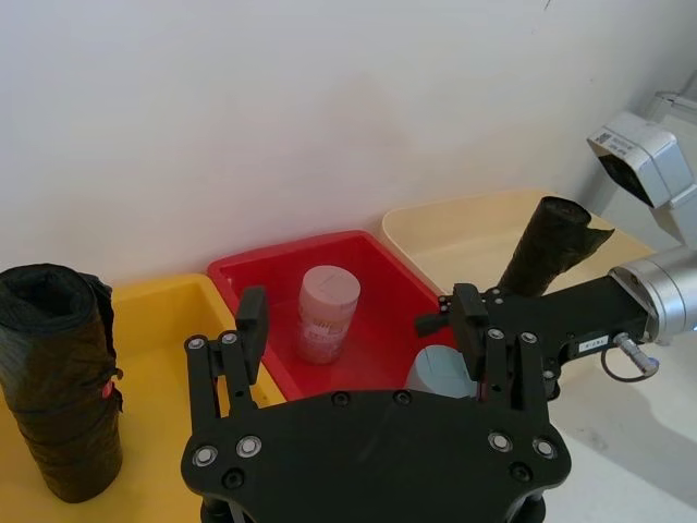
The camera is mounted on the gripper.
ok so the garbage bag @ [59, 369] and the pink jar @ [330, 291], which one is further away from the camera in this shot the pink jar
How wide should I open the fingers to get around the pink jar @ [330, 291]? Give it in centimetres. 4.5 centimetres
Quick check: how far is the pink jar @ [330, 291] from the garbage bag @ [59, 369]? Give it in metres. 0.216 metres
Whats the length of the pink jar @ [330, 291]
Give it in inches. 3.7 inches
